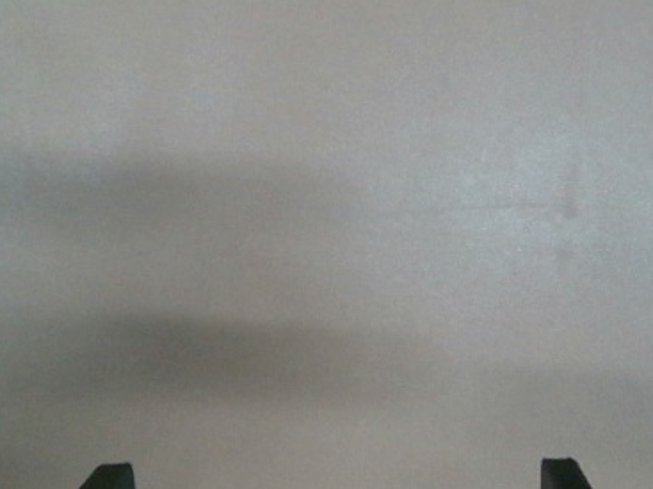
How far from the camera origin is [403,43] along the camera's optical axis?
1.026 feet

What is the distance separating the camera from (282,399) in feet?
1.060

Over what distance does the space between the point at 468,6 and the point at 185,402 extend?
8.83 inches

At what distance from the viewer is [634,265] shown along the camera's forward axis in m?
0.320

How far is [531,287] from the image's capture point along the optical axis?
1.052ft

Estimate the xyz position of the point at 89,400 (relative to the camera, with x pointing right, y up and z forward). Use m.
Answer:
(-0.106, -0.070, 0.321)

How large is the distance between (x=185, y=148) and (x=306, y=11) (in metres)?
0.083

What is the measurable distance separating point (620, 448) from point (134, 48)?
0.295 m

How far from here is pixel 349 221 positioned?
0.318m

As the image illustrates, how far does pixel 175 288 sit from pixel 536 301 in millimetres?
168

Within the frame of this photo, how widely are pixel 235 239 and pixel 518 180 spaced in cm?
13.4

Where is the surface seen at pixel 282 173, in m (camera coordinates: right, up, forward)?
(-0.020, 0.033, 0.316)

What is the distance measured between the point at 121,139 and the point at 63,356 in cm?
10.1

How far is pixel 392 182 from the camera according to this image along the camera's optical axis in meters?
0.317

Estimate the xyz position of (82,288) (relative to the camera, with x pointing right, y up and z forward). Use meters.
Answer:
(-0.108, -0.020, 0.319)

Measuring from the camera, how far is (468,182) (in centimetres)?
31.7

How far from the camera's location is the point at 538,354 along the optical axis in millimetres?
323

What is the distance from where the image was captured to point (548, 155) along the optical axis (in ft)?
1.038
